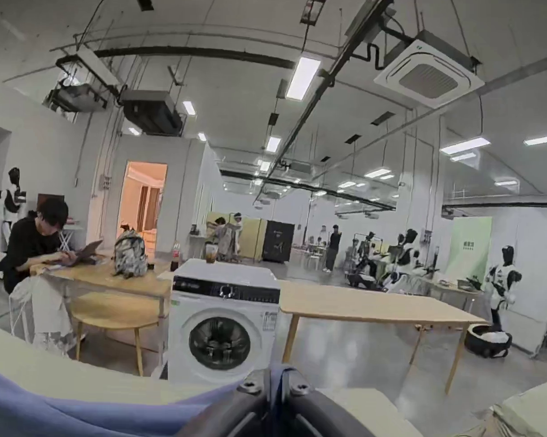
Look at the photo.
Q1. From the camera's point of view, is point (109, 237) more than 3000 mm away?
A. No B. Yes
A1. B

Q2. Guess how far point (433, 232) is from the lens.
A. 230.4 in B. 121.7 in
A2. A

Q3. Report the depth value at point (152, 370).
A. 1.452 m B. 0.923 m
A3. A

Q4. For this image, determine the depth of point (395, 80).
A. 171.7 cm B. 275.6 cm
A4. B

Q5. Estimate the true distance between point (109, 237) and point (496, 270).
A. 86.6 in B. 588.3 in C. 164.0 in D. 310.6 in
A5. D

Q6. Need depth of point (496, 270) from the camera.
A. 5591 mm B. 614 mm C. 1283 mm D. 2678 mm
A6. D

